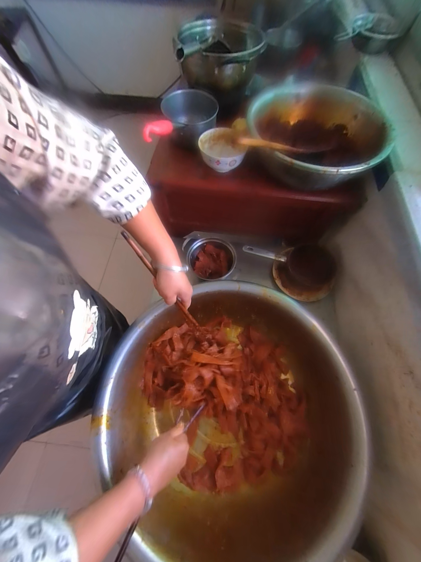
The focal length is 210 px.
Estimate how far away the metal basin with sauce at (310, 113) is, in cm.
54.2
